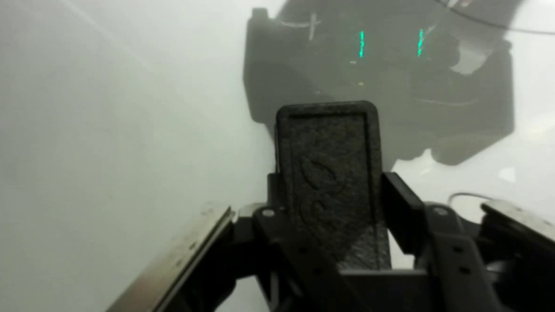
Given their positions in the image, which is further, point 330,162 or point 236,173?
point 236,173

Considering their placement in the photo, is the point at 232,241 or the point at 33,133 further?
the point at 33,133

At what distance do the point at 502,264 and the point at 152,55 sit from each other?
30.7 cm

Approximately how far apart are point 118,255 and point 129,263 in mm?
13

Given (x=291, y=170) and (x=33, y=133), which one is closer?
(x=291, y=170)

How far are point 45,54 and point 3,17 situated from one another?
5.5cm

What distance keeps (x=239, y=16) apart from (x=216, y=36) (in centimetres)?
2.8

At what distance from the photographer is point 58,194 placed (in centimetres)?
32.1

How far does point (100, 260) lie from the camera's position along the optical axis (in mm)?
320

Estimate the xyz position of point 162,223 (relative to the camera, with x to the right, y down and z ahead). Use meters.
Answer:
(-0.106, 0.063, 0.318)

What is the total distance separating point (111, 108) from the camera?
1.048 feet

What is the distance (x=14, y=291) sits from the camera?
32.5 centimetres

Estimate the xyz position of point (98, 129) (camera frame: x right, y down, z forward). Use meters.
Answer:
(-0.166, -0.024, 0.320)

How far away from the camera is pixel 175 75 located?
319 mm

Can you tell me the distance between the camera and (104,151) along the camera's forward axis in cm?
31.9

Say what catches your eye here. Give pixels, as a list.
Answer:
- dark duster [328, 144]

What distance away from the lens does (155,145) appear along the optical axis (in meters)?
0.318

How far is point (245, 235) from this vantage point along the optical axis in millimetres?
120
